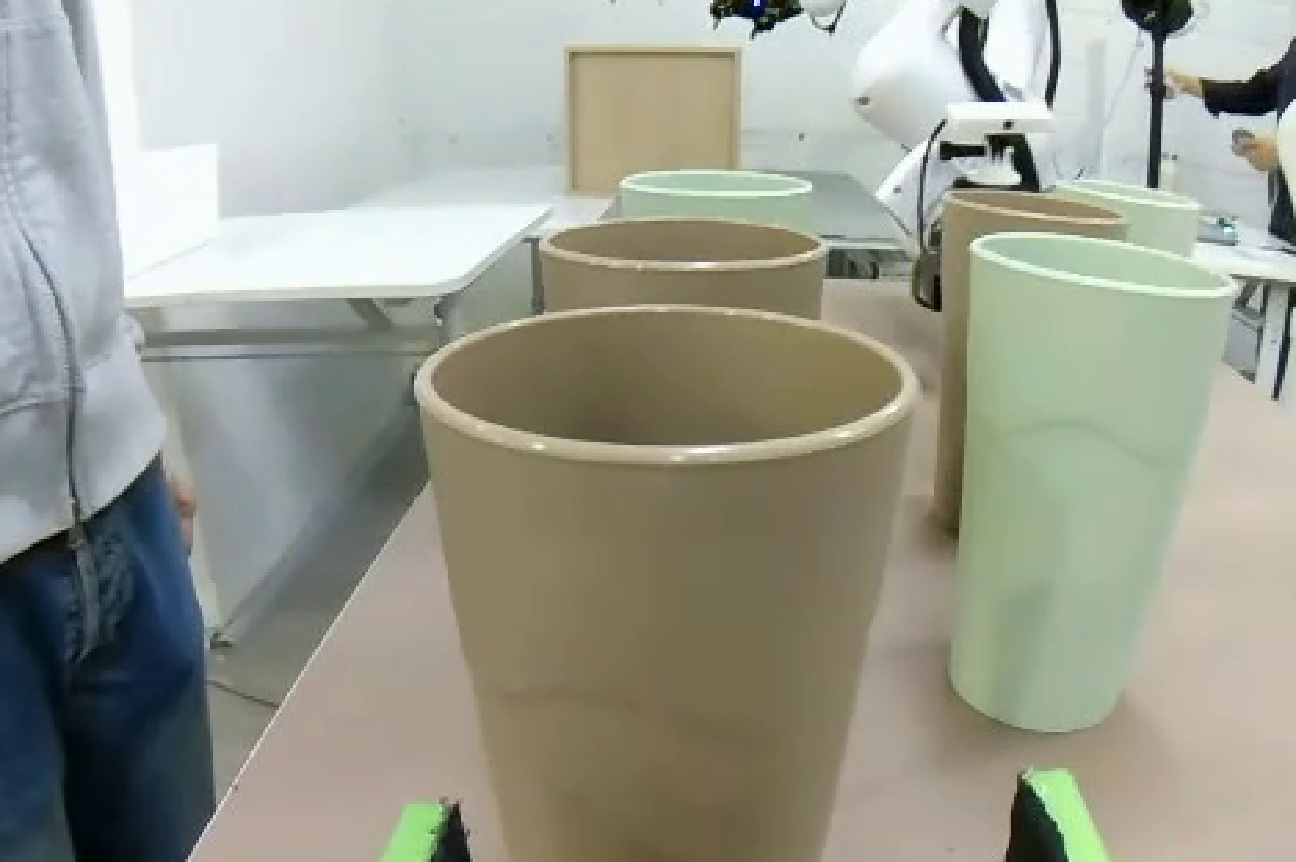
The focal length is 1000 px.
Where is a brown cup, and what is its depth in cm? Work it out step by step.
Location: (780, 272)
Edge pixels: (539, 263), (824, 269)
Apparent size = sqrt((824 - 539)**2 + (269 - 263)**2) = 285 px
Actual size ~ 8.2 cm
Depth = focal length * actual size / apparent size = 1000 * 8.2 / 285 = 28.8 cm
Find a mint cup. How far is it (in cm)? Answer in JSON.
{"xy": [1092, 335], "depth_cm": 25.8}
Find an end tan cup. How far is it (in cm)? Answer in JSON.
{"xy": [670, 479], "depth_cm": 13.5}
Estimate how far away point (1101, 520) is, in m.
0.284
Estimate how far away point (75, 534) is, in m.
0.493
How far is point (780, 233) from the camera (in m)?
0.314
